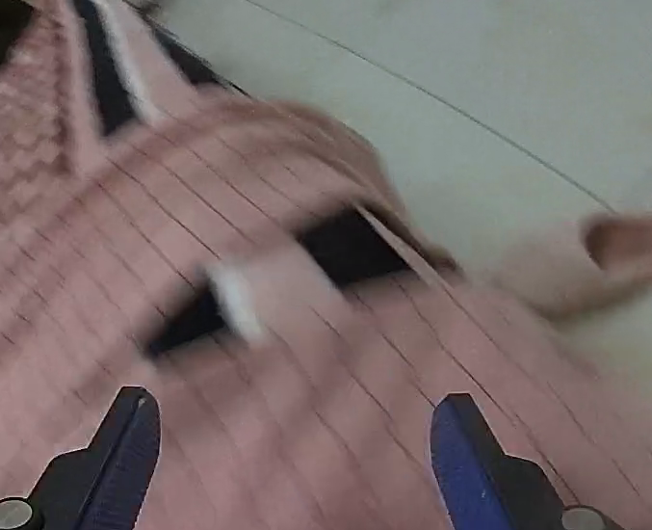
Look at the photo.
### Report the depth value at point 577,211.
30.0 in, roughly.

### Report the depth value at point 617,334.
25.1 in, roughly.

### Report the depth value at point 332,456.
6.4 in, roughly.

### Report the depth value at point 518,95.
36.8 in, roughly.

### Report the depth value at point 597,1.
37.8 in, roughly.

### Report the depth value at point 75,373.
9.0 in, roughly.

